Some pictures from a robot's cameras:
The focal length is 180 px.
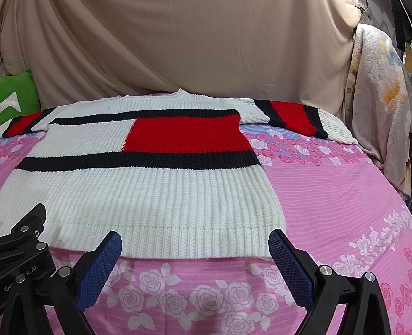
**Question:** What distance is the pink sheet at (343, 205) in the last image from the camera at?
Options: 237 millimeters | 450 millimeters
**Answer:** 237 millimeters

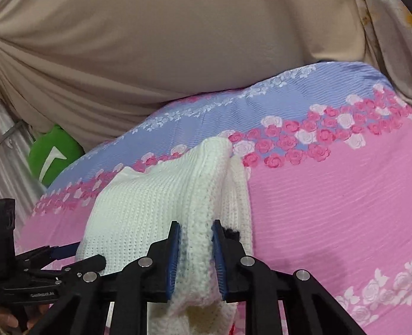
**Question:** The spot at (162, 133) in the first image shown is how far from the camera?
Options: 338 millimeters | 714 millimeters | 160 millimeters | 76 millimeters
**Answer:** 338 millimeters

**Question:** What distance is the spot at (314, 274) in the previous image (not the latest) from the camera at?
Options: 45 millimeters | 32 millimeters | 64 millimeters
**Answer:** 64 millimeters

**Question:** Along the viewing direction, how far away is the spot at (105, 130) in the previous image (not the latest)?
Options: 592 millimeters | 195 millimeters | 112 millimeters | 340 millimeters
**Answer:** 340 millimeters

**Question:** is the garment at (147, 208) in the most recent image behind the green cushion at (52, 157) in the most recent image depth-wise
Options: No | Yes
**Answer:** No

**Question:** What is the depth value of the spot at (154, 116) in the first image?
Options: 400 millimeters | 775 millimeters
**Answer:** 400 millimeters

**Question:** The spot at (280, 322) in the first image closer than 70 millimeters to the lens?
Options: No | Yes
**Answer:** No

